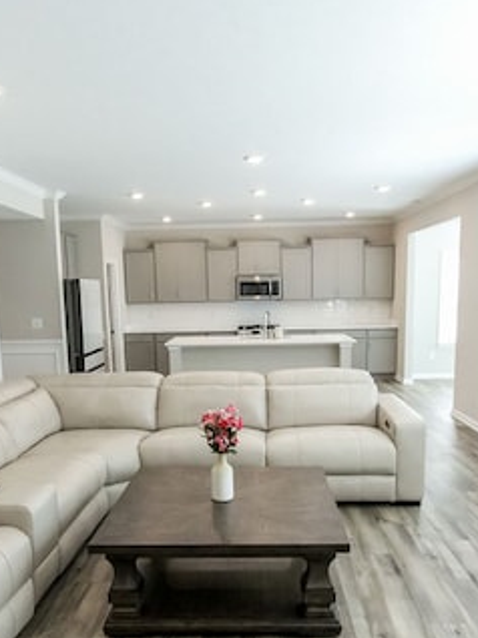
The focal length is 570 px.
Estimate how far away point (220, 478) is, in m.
2.900
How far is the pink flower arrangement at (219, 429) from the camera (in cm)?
290.2
